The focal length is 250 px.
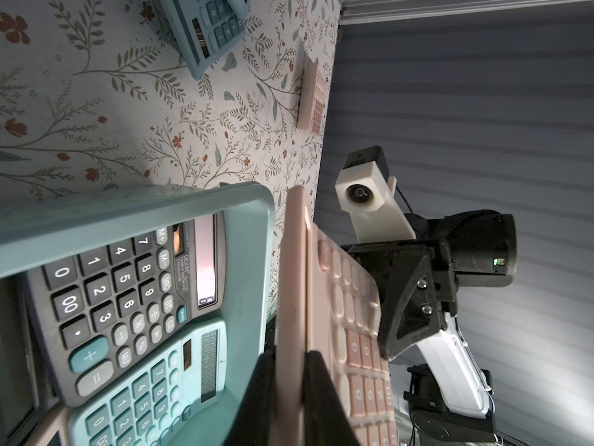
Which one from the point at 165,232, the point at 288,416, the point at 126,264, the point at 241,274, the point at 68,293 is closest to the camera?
the point at 288,416

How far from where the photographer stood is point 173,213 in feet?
0.438

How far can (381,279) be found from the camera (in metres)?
0.221

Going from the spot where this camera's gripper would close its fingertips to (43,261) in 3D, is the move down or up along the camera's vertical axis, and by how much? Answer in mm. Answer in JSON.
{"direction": "up", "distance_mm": 37}

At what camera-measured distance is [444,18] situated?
0.586m

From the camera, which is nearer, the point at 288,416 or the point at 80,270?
the point at 288,416

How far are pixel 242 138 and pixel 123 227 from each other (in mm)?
303

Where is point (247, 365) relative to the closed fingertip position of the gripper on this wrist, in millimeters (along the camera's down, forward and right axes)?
(110, 202, -56)

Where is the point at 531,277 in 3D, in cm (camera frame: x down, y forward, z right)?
(12.0, 62.0, 55.5)

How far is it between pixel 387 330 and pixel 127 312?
18.7 centimetres

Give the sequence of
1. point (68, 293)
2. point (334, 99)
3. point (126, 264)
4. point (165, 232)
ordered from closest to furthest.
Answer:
point (68, 293), point (126, 264), point (165, 232), point (334, 99)

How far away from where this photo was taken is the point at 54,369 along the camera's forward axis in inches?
5.78

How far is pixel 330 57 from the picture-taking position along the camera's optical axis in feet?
1.980

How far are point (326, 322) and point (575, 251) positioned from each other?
0.751m

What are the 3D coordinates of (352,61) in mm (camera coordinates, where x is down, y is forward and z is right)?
(-411, 688, 148)

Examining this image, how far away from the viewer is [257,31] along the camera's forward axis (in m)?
0.361

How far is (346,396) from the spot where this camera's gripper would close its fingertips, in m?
0.047

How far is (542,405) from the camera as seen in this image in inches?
26.27

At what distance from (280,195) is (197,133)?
0.246 m

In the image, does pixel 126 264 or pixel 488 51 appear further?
pixel 488 51

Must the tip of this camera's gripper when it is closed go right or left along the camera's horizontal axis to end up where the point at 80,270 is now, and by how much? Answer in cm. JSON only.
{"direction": "left", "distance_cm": 12.9}

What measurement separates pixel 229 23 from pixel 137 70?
0.418 feet

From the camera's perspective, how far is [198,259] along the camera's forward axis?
23.8 cm

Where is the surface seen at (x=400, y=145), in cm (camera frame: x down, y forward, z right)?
(-19.3, 68.2, 27.4)

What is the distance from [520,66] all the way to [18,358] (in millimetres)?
845

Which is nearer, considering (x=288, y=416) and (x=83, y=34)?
(x=288, y=416)

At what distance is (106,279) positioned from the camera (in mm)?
162
